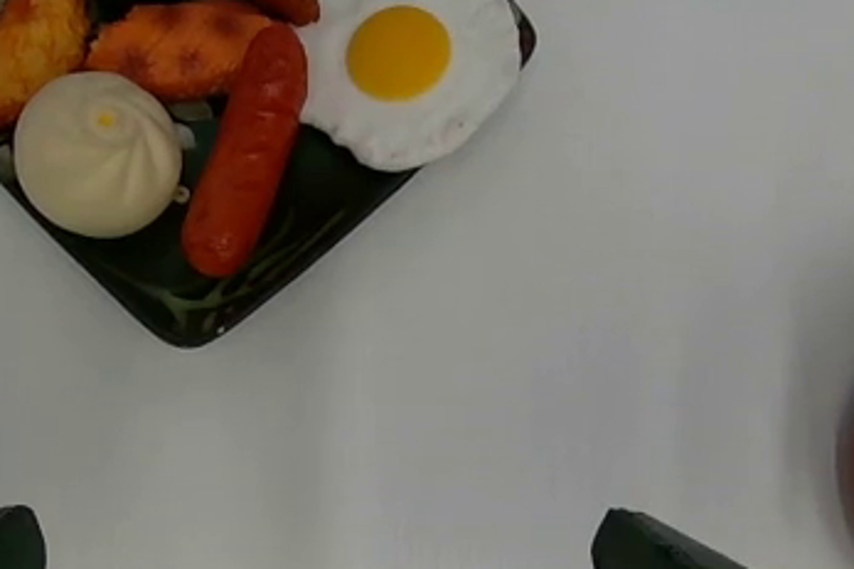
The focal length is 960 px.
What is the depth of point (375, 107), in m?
0.36
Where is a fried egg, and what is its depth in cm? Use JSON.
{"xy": [414, 43], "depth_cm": 36.2}
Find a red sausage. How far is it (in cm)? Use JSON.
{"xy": [232, 198], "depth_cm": 34.2}
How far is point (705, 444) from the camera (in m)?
0.38
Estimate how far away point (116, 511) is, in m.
0.36
